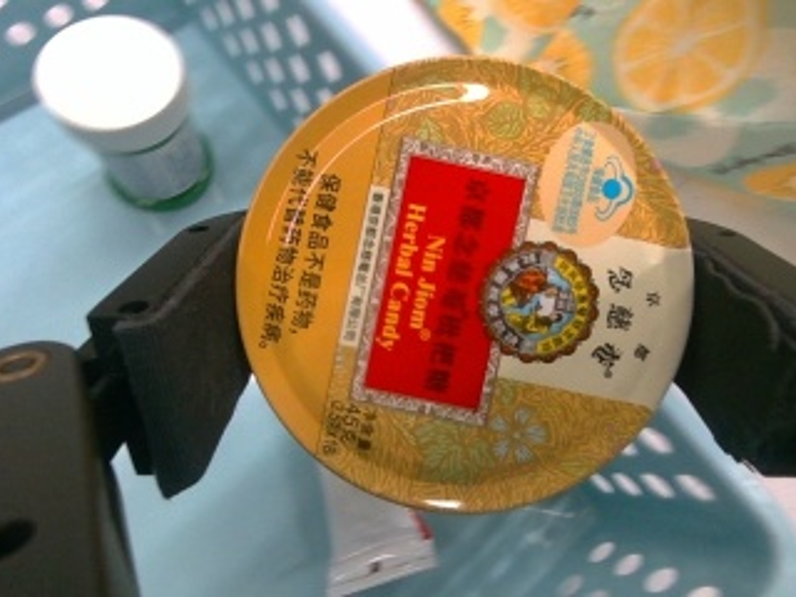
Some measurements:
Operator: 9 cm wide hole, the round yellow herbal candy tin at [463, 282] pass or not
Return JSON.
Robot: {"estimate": true}
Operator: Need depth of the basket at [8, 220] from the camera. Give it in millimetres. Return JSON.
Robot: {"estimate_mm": 196}
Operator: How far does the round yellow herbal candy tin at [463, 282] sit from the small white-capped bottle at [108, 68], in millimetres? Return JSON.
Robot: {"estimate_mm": 145}
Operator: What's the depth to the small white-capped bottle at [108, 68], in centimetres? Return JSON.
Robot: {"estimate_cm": 15.8}
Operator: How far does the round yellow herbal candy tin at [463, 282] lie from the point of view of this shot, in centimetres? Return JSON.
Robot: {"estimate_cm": 7.4}
